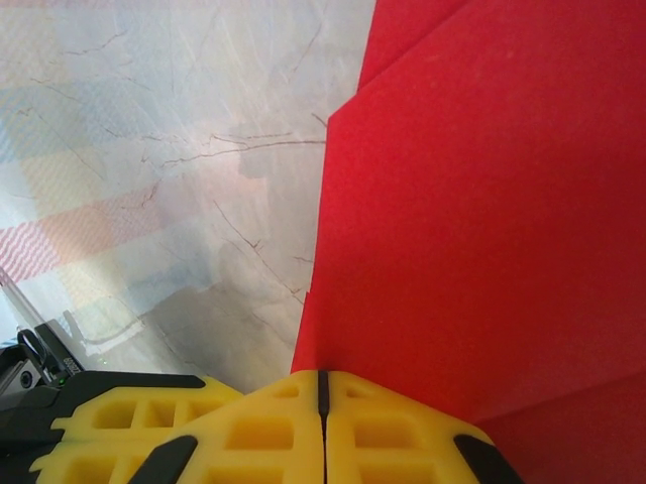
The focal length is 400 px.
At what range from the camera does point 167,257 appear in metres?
0.133

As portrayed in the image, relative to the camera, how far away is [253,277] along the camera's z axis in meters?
0.101

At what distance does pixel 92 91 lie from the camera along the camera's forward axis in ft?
0.404

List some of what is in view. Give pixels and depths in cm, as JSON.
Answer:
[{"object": "paper", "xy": [485, 221], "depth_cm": 5.4}]

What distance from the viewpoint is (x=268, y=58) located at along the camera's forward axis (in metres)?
0.070

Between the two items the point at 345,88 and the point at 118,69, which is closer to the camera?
the point at 345,88

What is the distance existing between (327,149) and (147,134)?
0.218ft

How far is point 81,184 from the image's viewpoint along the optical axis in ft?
0.538

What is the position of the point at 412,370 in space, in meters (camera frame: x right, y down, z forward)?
(0.017, 0.023, 0.073)

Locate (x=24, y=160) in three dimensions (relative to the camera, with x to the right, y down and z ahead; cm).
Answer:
(-15.9, -4.5, 21.3)

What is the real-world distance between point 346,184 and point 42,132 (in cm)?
16.7

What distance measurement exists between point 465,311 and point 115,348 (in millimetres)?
231

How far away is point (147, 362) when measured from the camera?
200 mm

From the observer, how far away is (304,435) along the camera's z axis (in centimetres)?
6.3

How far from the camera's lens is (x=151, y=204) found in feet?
0.411

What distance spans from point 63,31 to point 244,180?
0.087m

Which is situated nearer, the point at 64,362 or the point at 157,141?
the point at 157,141

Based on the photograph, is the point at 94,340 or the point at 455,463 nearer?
the point at 455,463
